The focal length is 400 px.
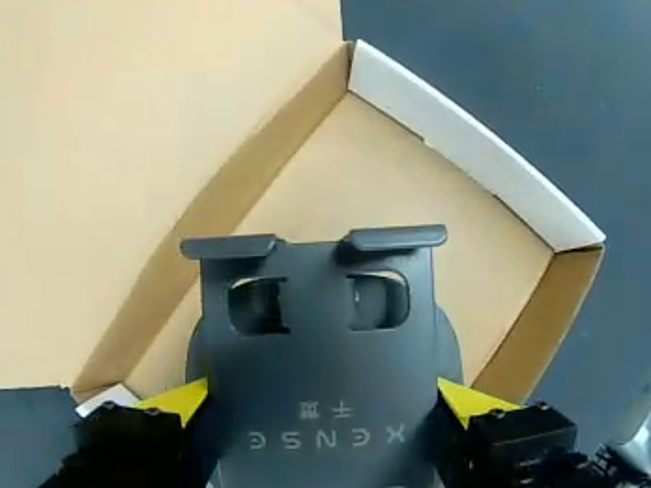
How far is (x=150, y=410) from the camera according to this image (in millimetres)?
79

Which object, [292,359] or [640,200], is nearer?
[292,359]

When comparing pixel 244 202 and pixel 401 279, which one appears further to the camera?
pixel 244 202

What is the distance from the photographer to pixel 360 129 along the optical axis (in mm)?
182

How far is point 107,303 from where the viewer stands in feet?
0.427

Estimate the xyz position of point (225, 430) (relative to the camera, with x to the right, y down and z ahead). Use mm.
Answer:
(-24, 46, 87)

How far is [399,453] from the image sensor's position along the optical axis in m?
0.085

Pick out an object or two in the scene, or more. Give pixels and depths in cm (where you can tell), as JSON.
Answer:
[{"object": "lid", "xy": [85, 118], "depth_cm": 11.9}, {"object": "dark grey metal phone stand", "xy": [322, 382], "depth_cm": 8.7}, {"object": "tray floor", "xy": [438, 221]}]

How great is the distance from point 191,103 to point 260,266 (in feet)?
0.254

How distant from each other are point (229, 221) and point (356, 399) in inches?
4.15

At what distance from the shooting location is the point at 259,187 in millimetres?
171

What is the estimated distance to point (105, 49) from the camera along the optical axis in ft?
0.385

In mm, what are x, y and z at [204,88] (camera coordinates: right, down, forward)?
(-44, -57, 132)

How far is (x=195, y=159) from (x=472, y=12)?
18.1 centimetres

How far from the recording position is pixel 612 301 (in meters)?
0.181

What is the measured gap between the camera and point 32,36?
0.107 metres

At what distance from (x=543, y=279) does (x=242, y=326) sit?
154 millimetres

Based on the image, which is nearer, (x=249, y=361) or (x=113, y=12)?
(x=249, y=361)
